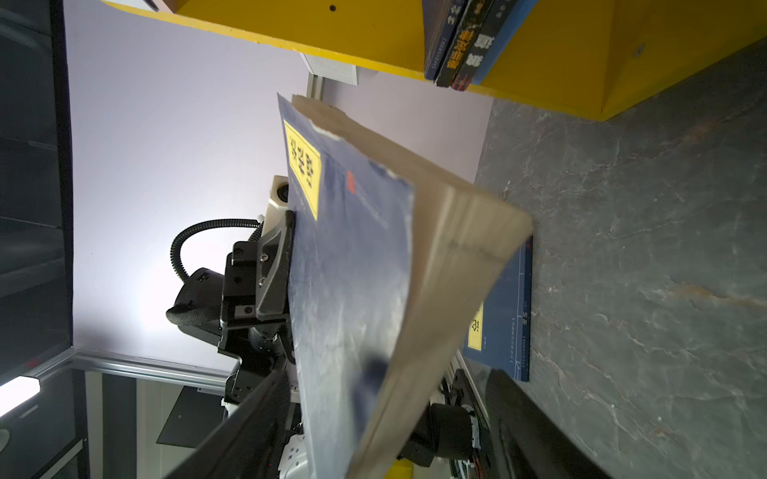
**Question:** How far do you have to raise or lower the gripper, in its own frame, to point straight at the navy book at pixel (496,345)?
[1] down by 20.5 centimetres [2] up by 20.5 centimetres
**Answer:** 1

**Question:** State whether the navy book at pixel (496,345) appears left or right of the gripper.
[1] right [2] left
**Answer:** 1

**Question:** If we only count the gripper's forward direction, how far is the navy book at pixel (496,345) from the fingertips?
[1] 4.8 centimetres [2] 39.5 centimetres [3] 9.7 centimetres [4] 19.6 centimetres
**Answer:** 4

